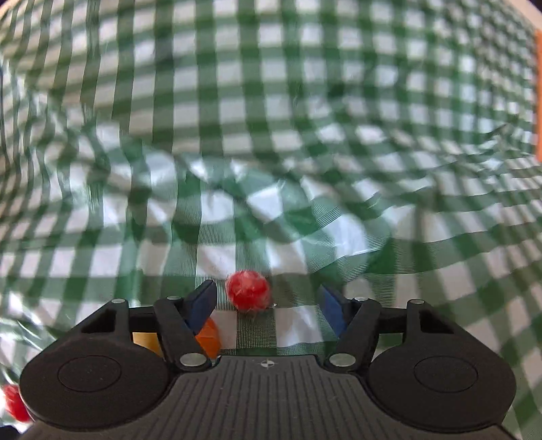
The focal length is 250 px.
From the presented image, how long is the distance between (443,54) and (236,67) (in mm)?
348

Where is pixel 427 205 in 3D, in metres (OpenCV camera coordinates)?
(0.145, -0.021, 0.200)

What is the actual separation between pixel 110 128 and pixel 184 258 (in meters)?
0.187

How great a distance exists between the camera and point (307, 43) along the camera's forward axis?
0.282 metres

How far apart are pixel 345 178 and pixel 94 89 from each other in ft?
1.175

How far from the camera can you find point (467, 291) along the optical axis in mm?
155

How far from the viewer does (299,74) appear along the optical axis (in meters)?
0.301

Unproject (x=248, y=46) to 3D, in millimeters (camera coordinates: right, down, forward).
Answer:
(-28, -247, 280)

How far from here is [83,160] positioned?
24.3 centimetres

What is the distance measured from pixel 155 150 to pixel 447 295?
1.006 ft

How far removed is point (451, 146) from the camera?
32.9cm

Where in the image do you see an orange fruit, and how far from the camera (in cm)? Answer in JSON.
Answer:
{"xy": [209, 338], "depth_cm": 13.2}

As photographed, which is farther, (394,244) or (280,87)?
(280,87)

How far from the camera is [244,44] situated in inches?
10.94

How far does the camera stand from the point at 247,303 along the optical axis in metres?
0.159

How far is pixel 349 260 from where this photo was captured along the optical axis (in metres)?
0.166

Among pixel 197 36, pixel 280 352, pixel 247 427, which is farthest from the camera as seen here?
pixel 197 36

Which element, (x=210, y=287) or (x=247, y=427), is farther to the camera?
(x=210, y=287)

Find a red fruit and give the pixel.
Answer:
[13,402]
